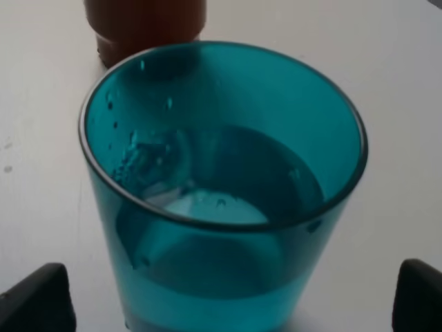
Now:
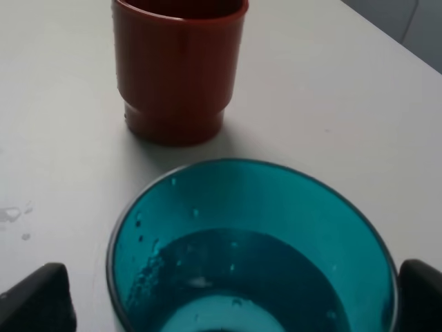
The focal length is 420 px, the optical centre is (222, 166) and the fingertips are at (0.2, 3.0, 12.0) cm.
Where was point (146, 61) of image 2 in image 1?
out of view
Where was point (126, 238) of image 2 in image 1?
[99, 118]
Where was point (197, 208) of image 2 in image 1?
[170, 97]
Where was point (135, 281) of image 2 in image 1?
[115, 169]
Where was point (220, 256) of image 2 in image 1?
[200, 156]
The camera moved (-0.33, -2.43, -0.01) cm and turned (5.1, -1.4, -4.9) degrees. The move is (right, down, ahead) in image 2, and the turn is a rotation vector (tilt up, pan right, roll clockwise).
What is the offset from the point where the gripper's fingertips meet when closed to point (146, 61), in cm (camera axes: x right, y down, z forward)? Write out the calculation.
In image 1: out of view, so can't triangulate
Depth by eye ~ 23.9 cm
Right of the camera = (x - centre x) * depth / focal length = (146 - 222) * 23.9 / 420 = -4.3 cm
Down from the camera = (y - centre y) * depth / focal length = (61 - 166) * 23.9 / 420 = -6.0 cm
From the fingertips = (right, down, depth) - fingertips = (-4.3, -6.0, 23.9) - (0.2, 3.0, 12.0) = (-4.5, -9.0, 11.9) cm
If I closed now, would that point be between the fingertips? no
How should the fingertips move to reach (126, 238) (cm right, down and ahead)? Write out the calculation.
In image 1: (99, 118)
Lens distortion: small
Corrected for the turn = (99, 118) rotated by (-5.1, 1.4, 4.9) degrees = (114, 146)
Parallax in y = 146 - 238 = -92 px
Pixels from centre = 146 - 166 = -20 px
Depth = (focal length * move down - pixels from centre * move ahead) / parallax = (420 * (-2.43) - (-20) * (-0.01)) / (-92) = (-1020.6 - 0.2) / (-92) = -1020.8 / (-92) = 11.1 cm
Right of the camera = (x - centre x) * depth / focal length = (126 - 222) * 11.1 / 420 = -2.5 cm
Down from the camera = (y - centre y) * depth / focal length = (238 - 166) * 11.1 / 420 = 1.9 cm
From the fingertips = (right, down, depth) - fingertips = (-2.5, 1.9, 11.1) - (0.2, 3.0, 12.0) = (-2.7, -1.1, -0.9) cm
If I closed now, would that point be between the fingertips? maybe
